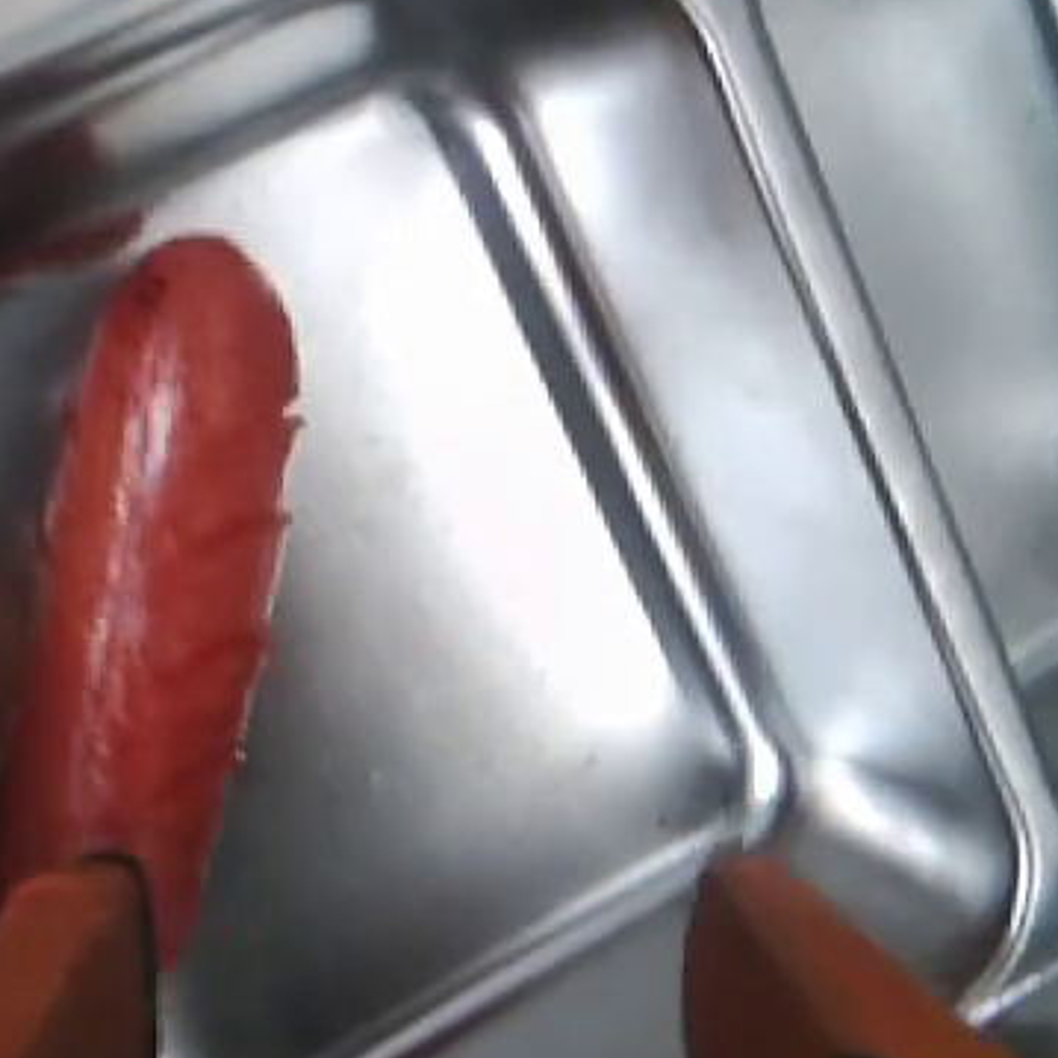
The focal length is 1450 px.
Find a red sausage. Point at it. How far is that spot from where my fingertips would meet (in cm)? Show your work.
Where the fingertips would meet: at (428, 963), depth ~ 12.0 cm
Red sausage: at (166, 517), depth ~ 16.5 cm
Forward = object depth - fingertip depth = 16.5 - 12.0 = 4.5 cm
Right of the fingertips ~ -2.9 cm
Down from the fingertips ~ -3.9 cm
Distance = sqrt(forward**2 + right**2 + down**2) = sqrt(4.5**2 + (-2.9)**2 + (-3.9)**2) = 6.6 cm
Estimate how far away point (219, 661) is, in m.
0.167
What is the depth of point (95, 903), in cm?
10.4
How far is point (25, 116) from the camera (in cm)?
12.6
